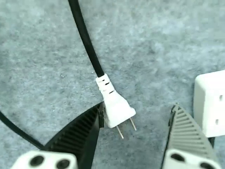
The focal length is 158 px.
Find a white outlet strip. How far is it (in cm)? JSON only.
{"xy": [211, 103], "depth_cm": 10.6}
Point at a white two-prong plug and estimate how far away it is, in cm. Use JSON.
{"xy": [116, 109], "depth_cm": 12.1}
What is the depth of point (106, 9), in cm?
10.2
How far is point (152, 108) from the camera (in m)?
0.133
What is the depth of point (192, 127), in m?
0.090
